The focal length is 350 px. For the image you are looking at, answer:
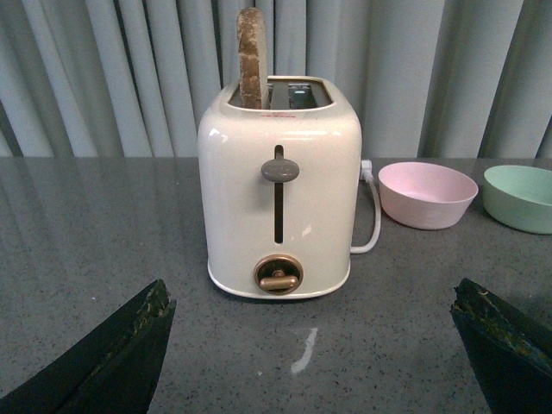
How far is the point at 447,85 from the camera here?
0.585 meters

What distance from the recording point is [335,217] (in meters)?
0.262

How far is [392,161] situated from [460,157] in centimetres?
13.1

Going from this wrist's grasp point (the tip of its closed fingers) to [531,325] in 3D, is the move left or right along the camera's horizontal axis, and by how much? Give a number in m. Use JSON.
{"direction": "right", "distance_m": 0.049}

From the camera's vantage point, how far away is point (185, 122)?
59.0 cm

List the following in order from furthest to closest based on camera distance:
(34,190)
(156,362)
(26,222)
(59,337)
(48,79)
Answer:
(48,79), (34,190), (26,222), (59,337), (156,362)

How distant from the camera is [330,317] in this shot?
293 millimetres

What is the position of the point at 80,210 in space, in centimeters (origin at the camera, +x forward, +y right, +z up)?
(45.6, -26.0, 0.3)

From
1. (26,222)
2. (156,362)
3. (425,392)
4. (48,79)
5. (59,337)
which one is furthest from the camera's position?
(48,79)

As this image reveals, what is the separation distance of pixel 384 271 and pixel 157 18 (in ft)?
1.554

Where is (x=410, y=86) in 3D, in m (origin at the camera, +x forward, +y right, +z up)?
(0.555, 0.218, 0.203)

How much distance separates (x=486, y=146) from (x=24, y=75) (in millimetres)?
821

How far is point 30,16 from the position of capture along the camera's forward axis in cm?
50.8

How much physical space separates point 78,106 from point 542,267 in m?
0.699

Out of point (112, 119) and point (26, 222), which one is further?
point (112, 119)

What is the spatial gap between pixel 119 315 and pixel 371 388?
212mm

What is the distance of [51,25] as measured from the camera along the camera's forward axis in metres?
0.520

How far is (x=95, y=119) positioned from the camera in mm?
612

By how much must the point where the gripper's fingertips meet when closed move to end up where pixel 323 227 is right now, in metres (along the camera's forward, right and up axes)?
(0.161, 0.028, 0.010)

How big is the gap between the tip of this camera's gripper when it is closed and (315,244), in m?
0.167

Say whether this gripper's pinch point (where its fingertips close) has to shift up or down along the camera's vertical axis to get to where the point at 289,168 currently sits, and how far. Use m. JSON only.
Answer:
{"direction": "up", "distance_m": 0.048}

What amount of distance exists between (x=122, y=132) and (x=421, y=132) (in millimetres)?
526

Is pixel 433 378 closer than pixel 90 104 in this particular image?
Yes

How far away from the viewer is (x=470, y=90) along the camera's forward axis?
0.559 metres

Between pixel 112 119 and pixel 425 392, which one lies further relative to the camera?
pixel 112 119

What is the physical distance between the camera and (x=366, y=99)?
1.977 ft

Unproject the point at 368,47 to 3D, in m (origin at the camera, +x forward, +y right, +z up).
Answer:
(0.561, 0.152, 0.269)
